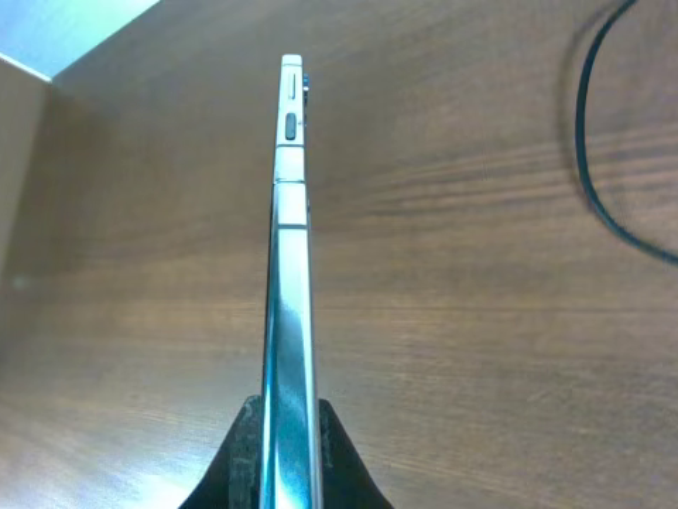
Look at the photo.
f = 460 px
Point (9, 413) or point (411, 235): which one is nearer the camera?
point (411, 235)

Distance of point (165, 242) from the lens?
around 0.510 m

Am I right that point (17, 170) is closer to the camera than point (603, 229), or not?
no

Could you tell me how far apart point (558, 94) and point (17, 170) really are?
around 0.921 m

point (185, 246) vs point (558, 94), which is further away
point (185, 246)

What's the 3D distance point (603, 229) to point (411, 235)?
around 0.118 m

